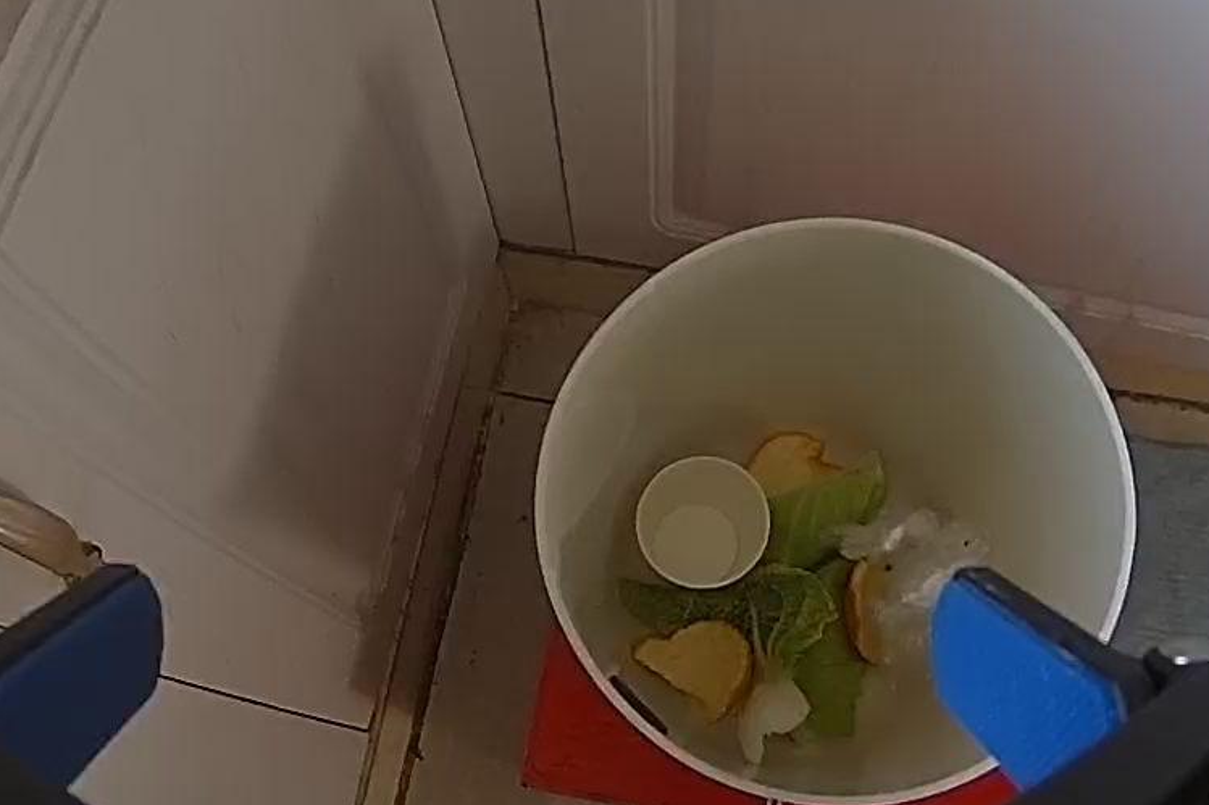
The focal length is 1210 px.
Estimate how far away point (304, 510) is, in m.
0.595
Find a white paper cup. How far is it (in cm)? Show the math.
Pixel: (701, 521)
Endpoints: (635, 523), (769, 523)
Size in pixels = 769 − 635 = 134 px
Physical size ≈ 7.3 cm
Distance = focal length × physical size ÷ size in pixels = 1210 × 7.3 ÷ 134 = 65.9 cm
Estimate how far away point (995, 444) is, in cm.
56.7
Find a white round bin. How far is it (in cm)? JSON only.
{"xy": [1029, 373], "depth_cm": 50.8}
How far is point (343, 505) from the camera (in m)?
0.658
